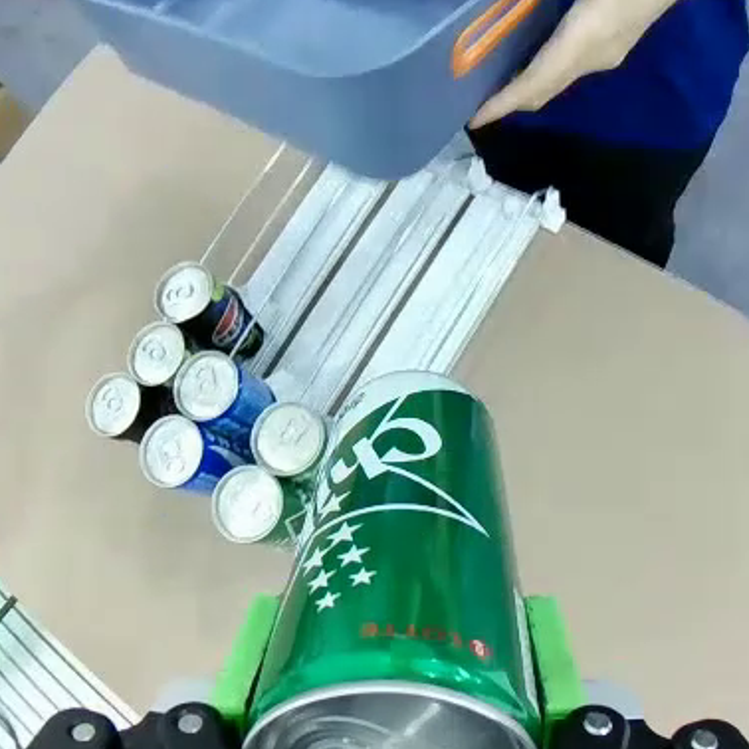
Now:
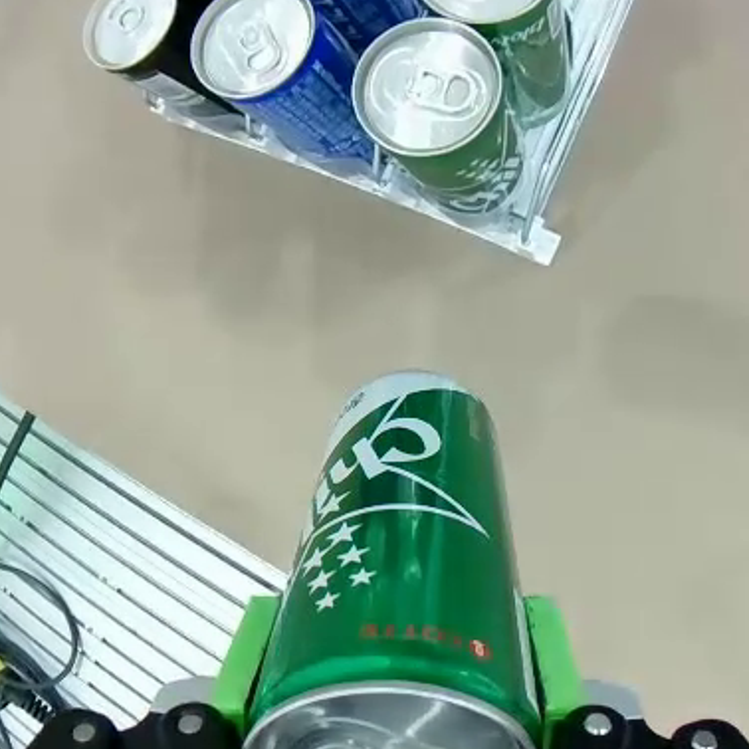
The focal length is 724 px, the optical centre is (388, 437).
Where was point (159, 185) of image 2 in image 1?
[125, 480]
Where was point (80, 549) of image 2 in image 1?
[33, 699]
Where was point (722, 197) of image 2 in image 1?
hidden
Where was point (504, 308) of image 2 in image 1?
hidden
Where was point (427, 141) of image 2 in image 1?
[244, 533]
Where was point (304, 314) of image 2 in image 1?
[199, 585]
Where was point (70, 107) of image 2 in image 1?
[76, 405]
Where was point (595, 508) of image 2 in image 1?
hidden
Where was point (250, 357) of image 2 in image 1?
[164, 605]
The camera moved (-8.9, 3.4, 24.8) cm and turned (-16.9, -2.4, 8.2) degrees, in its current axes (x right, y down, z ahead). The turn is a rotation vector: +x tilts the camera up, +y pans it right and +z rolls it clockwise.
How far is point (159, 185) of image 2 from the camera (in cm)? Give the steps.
Same point in image 1: (125, 480)
Lens distortion: too large to triangulate
Depth by eye ≈ 41.2 cm
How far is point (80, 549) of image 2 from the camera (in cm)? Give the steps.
Same point in image 1: (33, 699)
Lens distortion: too large to triangulate
Depth by eye ≈ 62.0 cm
